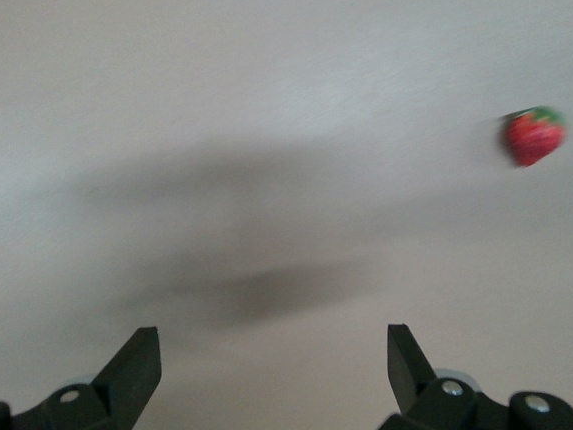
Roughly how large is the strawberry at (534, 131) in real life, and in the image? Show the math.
Physical size ≈ 3.2 cm
Edges: (524, 111), (546, 155)
Size in pixels = √((546 - 524)² + (155 - 111)²) = 49 px
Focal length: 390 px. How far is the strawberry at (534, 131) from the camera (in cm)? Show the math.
Depth = focal length × physical size / size in pixels = 390 × 3.2 / 49 = 25.5 cm
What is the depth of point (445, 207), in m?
0.269
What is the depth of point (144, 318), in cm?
27.6
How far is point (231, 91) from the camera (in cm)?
25.2
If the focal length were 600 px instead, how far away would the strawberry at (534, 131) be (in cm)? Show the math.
Depth = focal length × physical size / size in pixels = 600 × 3.2 / 49 = 39.2 cm
